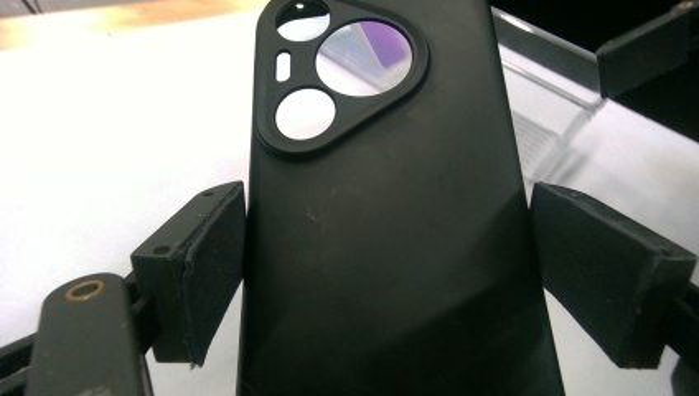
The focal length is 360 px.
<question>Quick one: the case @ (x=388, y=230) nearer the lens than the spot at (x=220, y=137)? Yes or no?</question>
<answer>yes</answer>
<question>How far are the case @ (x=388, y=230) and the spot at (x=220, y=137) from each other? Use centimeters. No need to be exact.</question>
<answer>19 centimeters</answer>
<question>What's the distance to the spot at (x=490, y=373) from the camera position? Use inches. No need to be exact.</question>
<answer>3 inches</answer>
